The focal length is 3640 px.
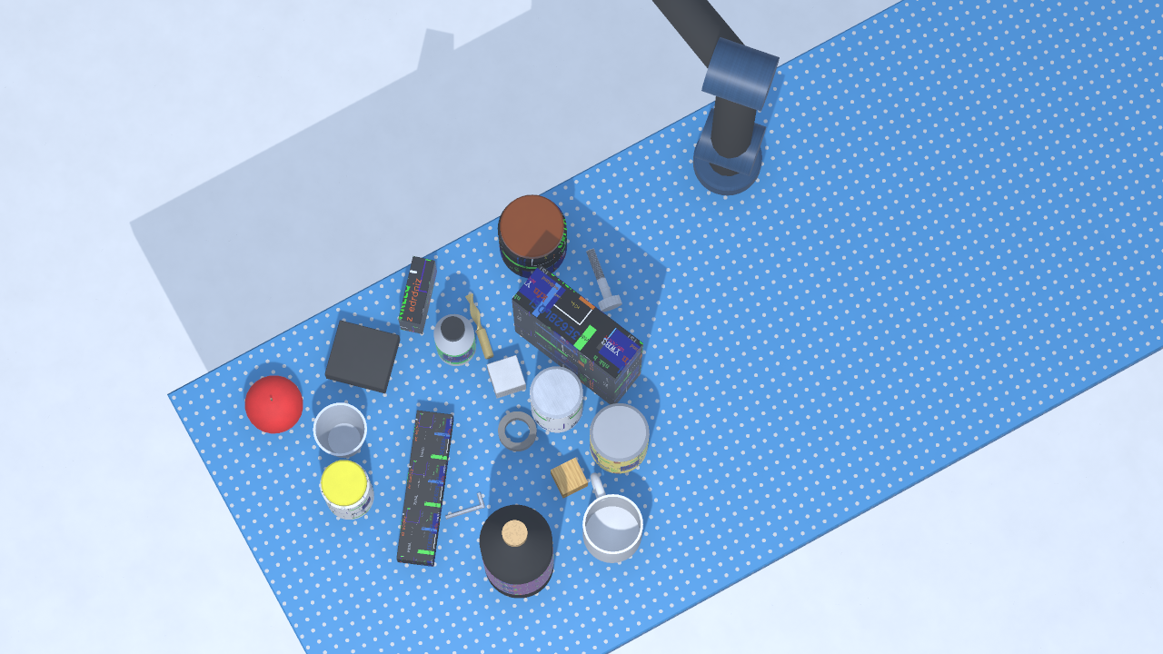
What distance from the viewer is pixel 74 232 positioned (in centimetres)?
540.1

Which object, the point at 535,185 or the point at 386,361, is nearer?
the point at 386,361

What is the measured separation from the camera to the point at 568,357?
4.529 m

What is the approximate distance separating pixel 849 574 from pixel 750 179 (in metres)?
0.873

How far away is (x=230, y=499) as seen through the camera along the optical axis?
4612 mm

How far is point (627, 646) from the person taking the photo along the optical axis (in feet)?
17.352

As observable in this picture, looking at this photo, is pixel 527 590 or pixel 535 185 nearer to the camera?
pixel 527 590

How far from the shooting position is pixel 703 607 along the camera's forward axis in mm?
5299

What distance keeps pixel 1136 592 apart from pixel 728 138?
1.234m

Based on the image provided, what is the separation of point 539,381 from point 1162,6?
96.6 cm

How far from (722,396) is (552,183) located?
865 millimetres

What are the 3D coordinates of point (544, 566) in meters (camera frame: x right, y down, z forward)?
(-0.044, 0.289, 4.392)

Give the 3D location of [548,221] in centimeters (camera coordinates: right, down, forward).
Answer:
(-4.1, -13.2, 454.5)

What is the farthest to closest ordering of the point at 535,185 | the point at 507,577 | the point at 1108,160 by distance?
the point at 535,185, the point at 1108,160, the point at 507,577

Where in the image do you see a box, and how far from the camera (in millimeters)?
[362, 356], 4611 millimeters

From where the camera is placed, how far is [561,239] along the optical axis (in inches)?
179.01

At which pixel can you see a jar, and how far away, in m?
(347, 490), 4.485 m

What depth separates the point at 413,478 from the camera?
457.8 centimetres

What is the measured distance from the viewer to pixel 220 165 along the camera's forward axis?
17.781 feet
